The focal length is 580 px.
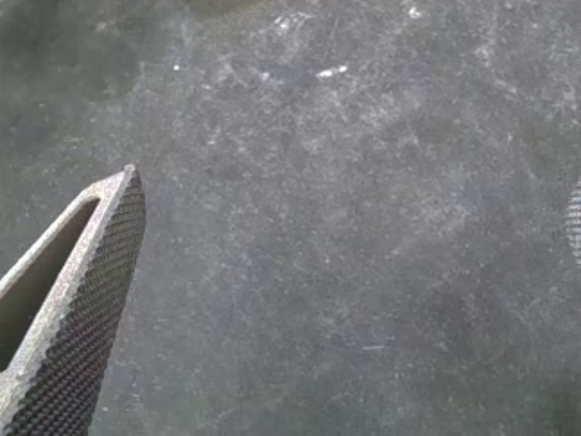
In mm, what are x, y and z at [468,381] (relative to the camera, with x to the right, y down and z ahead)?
(53, 48, 169)

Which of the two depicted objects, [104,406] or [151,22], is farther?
[151,22]

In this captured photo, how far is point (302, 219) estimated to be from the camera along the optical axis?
0.654 feet

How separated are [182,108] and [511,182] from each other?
0.412 ft

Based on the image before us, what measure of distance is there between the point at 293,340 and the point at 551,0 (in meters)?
0.145

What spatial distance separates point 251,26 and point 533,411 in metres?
0.169

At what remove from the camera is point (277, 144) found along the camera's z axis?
211mm

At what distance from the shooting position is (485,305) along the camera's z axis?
17.4 cm

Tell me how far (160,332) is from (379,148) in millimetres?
99

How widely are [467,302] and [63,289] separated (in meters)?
0.123

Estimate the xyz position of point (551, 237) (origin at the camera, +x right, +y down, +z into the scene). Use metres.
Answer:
(0.079, 0.006, 0.174)

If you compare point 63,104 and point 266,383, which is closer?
point 266,383

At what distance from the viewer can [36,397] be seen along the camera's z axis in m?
0.079

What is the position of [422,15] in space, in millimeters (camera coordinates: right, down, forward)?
(48, -73, 209)

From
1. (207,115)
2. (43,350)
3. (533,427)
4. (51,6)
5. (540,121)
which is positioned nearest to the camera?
(43,350)

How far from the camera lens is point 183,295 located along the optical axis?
0.671 ft

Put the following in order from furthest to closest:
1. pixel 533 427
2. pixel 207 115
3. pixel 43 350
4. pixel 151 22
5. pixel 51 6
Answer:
pixel 51 6 → pixel 151 22 → pixel 207 115 → pixel 533 427 → pixel 43 350

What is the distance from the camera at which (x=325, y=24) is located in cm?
22.0

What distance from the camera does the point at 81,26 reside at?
258 mm

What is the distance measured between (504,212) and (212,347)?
0.343ft

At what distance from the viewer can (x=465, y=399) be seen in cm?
16.8

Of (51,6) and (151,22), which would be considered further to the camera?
(51,6)

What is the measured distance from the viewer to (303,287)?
192 mm
